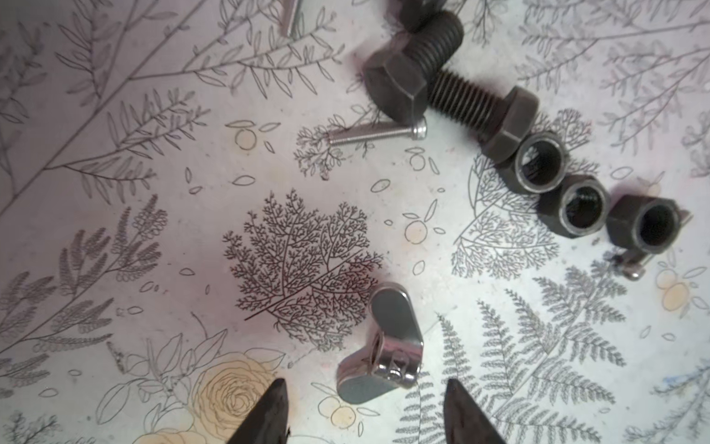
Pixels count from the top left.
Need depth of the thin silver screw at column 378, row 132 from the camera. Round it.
4 inches.
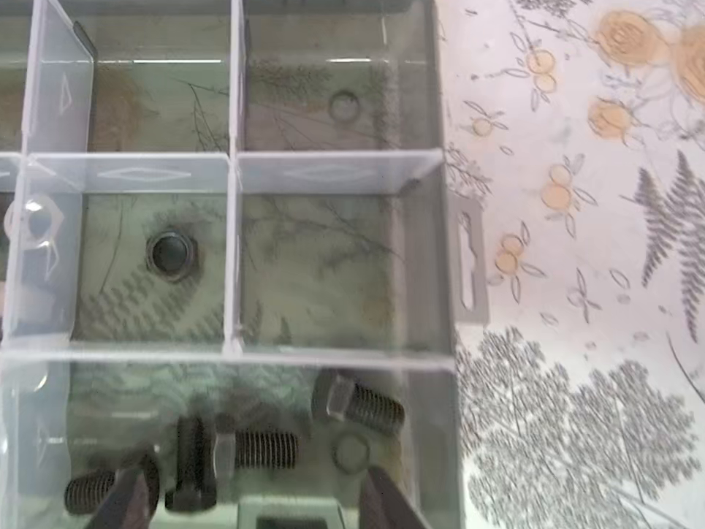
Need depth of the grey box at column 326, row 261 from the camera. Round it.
9 inches.
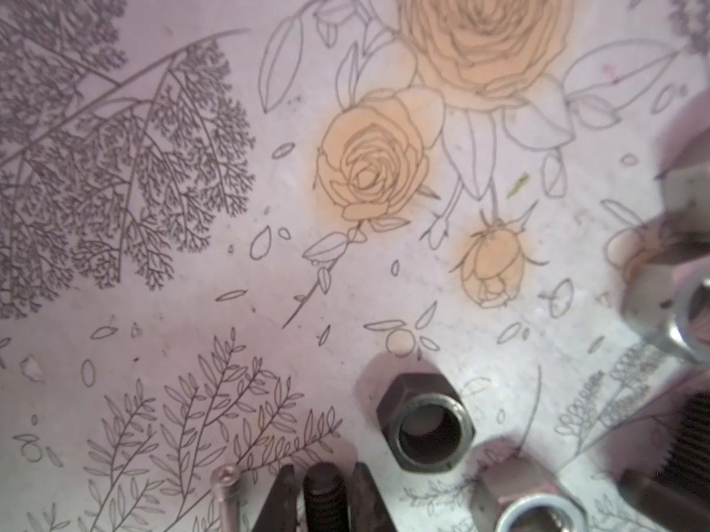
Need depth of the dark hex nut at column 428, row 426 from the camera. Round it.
3 inches.
